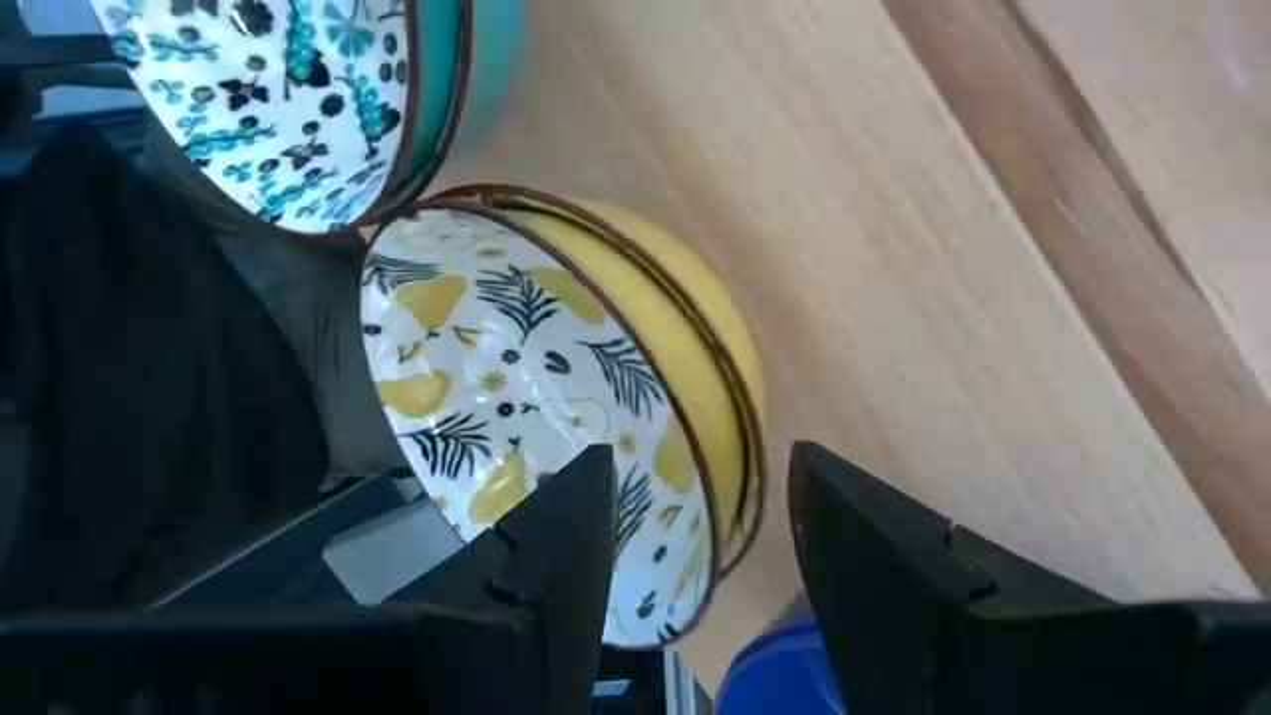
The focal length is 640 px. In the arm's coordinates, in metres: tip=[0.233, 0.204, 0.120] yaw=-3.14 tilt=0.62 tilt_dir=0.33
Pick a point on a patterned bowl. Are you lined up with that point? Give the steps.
Patterned bowl: pixel (271, 78)
Going straight down, the gripper lands at: (856, 304)
Gap right in the image ≈ -0.167 m
Gap up in the image ≈ 0.046 m
Image right, in the arm's axes = (cos(yaw), sin(yaw)) = (cos(-3.14), sin(-3.14)) = (-1.000, -0.002)
Image up, in the arm's axes = (-sin(yaw), cos(yaw)) = (0.002, -1.000)
Move = gap right * image right + gap up * image up = -0.167 * (-1.000, -0.002) + 0.046 * (0.002, -1.000) = (0.167, -0.046) m
New position = tip + move = (0.233, 0.204) + (0.167, -0.046) = (0.400, 0.158) m
Distance to move = sqrt(0.167^2 + (-0.046)^2) = 0.173 m
Lined up (within 0.02 m)? 0.173 >= 0.02, so no
